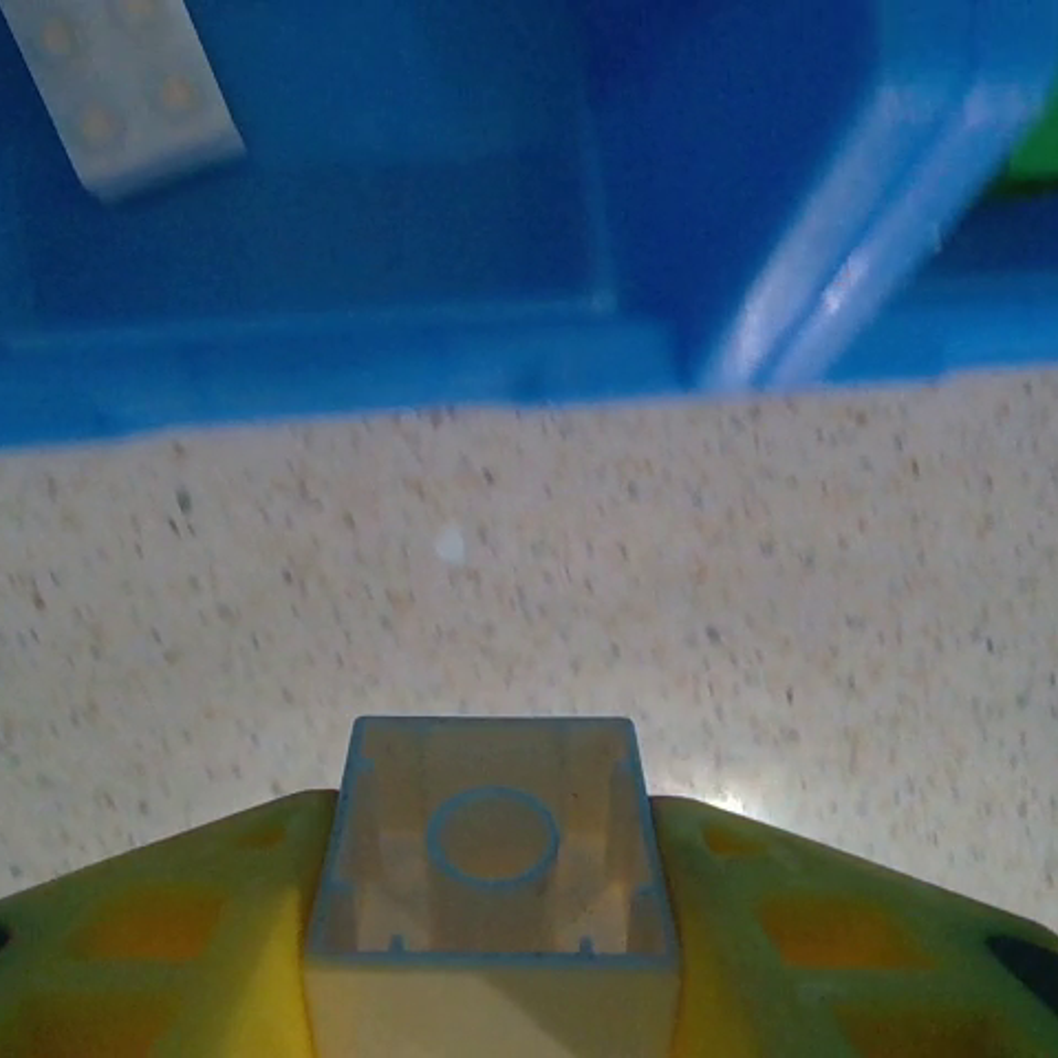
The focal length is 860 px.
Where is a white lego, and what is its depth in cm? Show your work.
Position in the image: (120, 67)
Edge pixels: (49, 107), (200, 43)
Apparent span = √((200 − 49)² + (107 − 43)²) = 164 px
True span ≈ 3.1 cm
Distance = focal length × true span / apparent span = 860 × 3.1 / 164 = 16.3 cm
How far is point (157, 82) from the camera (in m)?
0.161
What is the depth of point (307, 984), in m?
0.070
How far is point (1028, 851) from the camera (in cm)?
25.2
